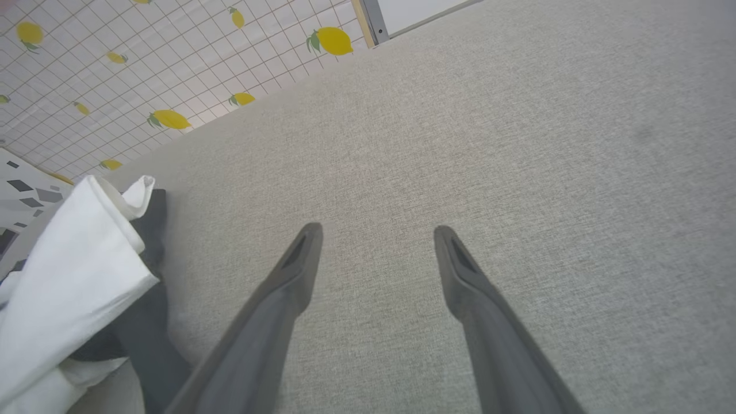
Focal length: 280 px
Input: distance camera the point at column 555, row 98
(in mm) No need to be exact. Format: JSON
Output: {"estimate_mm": 215}
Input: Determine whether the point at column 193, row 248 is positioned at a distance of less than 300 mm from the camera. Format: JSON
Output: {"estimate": true}
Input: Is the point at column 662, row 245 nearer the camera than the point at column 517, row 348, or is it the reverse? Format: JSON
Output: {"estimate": "point at column 517, row 348"}
